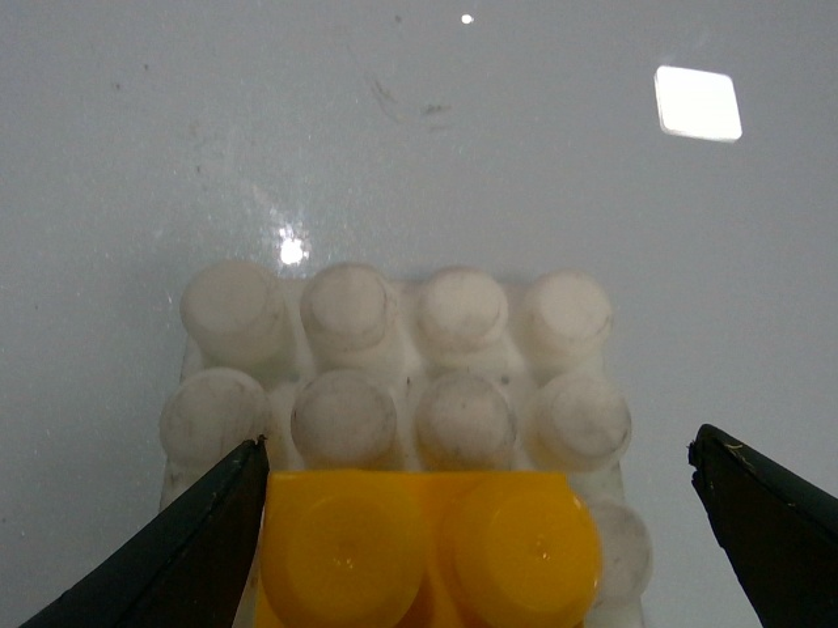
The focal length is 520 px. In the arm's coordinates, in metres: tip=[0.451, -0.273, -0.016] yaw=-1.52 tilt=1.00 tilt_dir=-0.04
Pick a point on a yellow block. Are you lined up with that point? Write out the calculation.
Yellow block: pixel (432, 550)
Going straight down, the gripper lands at: (446, 451)
Offset right in the picture ≈ -0.006 m
Offset up in the picture ≈ -0.022 m
Picture right, in the arm's axes = (cos(yaw), sin(yaw)) = (cos(-1.52), sin(-1.52)) = (0.051, -0.999)
Picture up, in the arm's axes = (-sin(yaw), cos(yaw)) = (0.999, 0.051)
Move = offset right × picture right + offset up × picture up = -0.006 × (0.051, -0.999) + (-0.022) × (0.999, 0.051) = (-0.022, 0.005) m
Target = tip + move = (0.451, -0.273) + (-0.022, 0.005) = (0.429, -0.268) m
Length of the move = √((-0.022)² + 0.005²) = 0.023 m
Lined up (within 0.02 m)? 0.023 ≥ 0.02, so no
